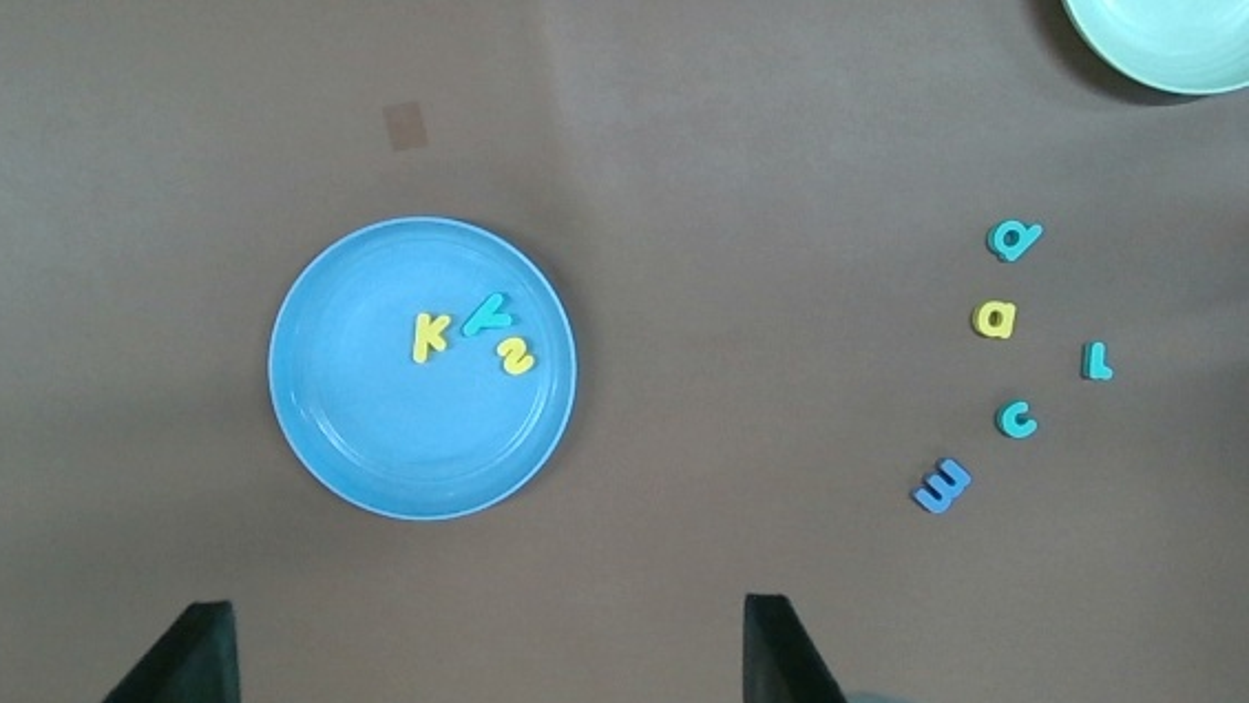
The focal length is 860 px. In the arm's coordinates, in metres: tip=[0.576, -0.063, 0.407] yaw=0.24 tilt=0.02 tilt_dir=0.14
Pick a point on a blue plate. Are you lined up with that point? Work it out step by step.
Blue plate: pixel (425, 418)
Spot straight below the gripper: (520, 329)
Error right in the image ≈ -0.065 m
Error up in the image ≈ -0.058 m
Image right, in the arm's axes = (cos(yaw), sin(yaw)) = (cos(0.24), sin(0.24)) = (0.971, 0.238)
Image up, in the arm's axes = (-sin(yaw), cos(yaw)) = (-0.238, 0.971)
Move = error right * image right + error up * image up = -0.065 * (0.971, 0.238) + (-0.058) * (-0.238, 0.971) = (-0.049, -0.072) m
New position = tip + move = (0.576, -0.063) + (-0.049, -0.072) = (0.527, -0.135) m
Length of the move = sqrt((-0.049)^2 + (-0.072)^2) = 0.087 m
Lined up (within 0.02 m)? 0.087 >= 0.02, so no
